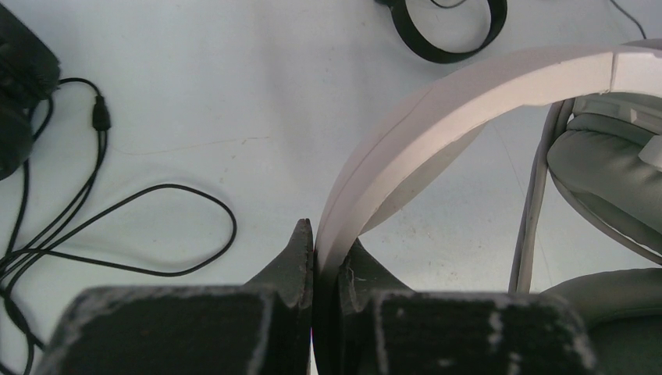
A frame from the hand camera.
For the point at <26, 266> versus the point at <468, 170>, closer to the camera is the point at <26, 266>.
For the point at <94, 245> versus the point at <642, 148>, closer to the camera is the point at <642, 148>.
The distance between the lens and the point at <179, 154> is 328 mm.
